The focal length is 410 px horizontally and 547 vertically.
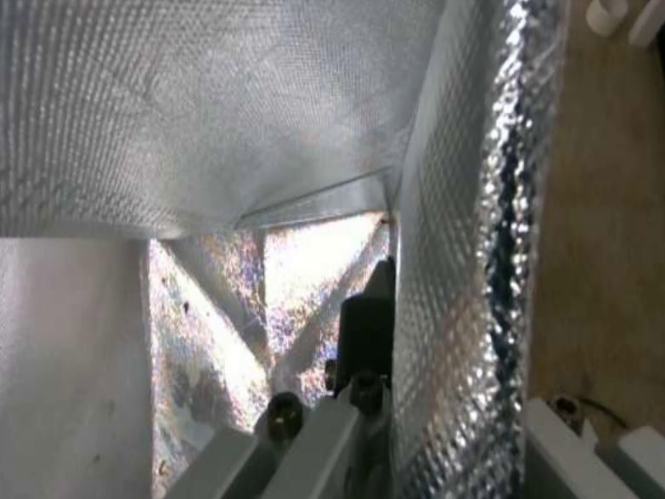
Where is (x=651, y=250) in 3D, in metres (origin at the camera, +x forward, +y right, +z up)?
(0.869, 0.714, -0.001)

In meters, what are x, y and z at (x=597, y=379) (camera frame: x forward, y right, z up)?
(0.768, 0.523, -0.192)

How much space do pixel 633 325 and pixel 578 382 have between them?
6.80 inches

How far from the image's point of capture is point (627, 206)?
0.90m

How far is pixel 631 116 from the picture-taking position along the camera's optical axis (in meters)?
0.98

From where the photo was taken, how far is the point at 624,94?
1.00 meters

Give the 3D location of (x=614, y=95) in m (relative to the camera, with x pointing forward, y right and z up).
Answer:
(0.996, 0.711, 0.291)

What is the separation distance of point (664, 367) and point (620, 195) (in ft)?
0.98

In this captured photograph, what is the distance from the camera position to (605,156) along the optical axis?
3.076ft

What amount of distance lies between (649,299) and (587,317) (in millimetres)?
157

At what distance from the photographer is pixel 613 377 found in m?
0.77

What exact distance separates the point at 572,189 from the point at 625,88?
30.1 centimetres

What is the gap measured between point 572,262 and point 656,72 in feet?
1.72

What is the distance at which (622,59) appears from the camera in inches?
40.54

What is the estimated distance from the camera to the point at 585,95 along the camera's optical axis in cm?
99.1

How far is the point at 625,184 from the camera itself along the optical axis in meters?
0.92

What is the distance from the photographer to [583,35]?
3.392 feet
